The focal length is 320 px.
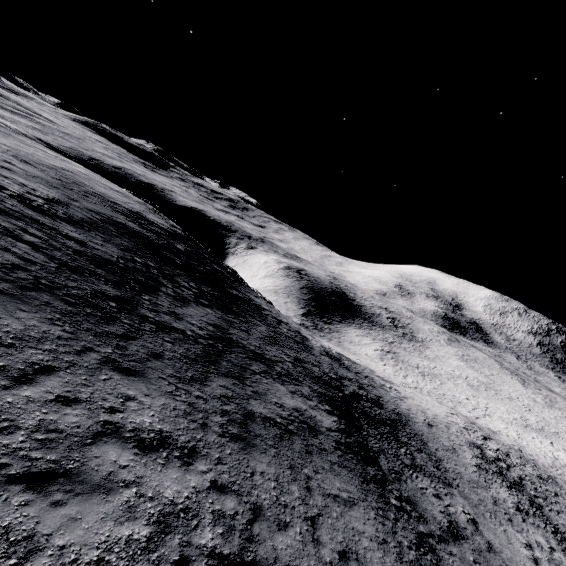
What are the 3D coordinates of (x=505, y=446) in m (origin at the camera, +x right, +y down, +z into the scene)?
(25.55, 18.87, 38.28)

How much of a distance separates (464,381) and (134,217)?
254 feet

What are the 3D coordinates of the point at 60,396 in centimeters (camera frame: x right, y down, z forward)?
(-506, 258, 713)

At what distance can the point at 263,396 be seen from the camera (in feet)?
47.7

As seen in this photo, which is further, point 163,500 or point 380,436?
point 380,436

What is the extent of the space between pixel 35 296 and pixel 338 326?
75021 mm

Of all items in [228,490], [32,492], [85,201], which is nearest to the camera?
[32,492]

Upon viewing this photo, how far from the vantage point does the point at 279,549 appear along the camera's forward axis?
7.64m

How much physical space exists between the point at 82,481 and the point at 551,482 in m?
45.2

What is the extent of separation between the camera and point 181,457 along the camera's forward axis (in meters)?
8.03

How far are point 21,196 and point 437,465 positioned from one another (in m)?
30.2

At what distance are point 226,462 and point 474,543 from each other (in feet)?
48.6

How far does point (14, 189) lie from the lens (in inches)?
607

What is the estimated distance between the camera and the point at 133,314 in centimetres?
1274

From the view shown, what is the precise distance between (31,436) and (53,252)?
29.7 feet

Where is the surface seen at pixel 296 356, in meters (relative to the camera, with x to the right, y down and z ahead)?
(0.93, 5.41, 23.65)

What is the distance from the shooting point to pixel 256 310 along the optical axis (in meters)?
26.7

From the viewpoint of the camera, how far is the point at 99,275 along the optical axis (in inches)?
534

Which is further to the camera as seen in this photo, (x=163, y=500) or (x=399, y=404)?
(x=399, y=404)

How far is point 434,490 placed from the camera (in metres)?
18.9

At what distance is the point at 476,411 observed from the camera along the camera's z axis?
5619 cm

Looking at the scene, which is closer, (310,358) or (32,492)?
(32,492)

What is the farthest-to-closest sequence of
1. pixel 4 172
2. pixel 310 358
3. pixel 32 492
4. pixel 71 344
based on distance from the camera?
pixel 310 358
pixel 4 172
pixel 71 344
pixel 32 492
